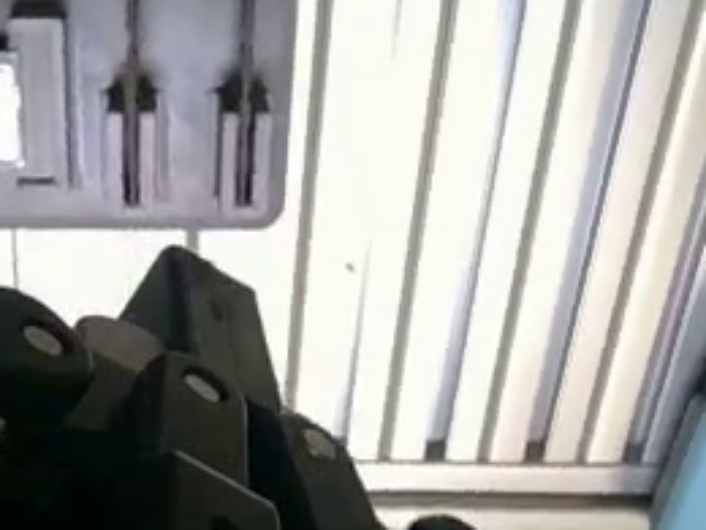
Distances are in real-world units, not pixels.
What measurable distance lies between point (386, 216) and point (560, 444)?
0.124m

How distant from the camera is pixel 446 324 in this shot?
16.25 inches

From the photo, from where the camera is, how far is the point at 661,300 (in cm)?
41.9

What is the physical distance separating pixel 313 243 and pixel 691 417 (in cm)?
15.7

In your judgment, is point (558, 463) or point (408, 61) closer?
point (408, 61)

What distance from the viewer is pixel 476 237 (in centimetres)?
39.8

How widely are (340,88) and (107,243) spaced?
96mm

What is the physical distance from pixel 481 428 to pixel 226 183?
156 mm

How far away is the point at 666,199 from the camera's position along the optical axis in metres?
0.403

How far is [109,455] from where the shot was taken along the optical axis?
10.7 centimetres

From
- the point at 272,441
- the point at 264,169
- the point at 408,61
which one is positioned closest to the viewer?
the point at 272,441

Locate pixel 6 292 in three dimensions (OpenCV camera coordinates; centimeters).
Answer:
(-3.7, 0.3, 11.1)

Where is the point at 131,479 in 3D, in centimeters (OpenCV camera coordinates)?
(-2.0, 2.0, 9.7)

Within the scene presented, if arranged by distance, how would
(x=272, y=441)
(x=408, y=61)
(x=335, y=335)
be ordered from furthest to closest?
(x=335, y=335)
(x=408, y=61)
(x=272, y=441)

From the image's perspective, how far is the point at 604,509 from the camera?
455 mm

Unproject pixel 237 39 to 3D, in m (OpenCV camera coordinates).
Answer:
(-0.037, -0.070, 0.341)

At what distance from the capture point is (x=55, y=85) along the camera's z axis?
1.084 feet

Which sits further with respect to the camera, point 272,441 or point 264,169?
point 264,169

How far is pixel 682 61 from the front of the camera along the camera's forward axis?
0.383 m

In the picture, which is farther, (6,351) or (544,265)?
(544,265)

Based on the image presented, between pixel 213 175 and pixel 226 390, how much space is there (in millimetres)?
242

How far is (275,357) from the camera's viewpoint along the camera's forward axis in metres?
0.406

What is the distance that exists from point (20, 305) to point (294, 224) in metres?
0.274
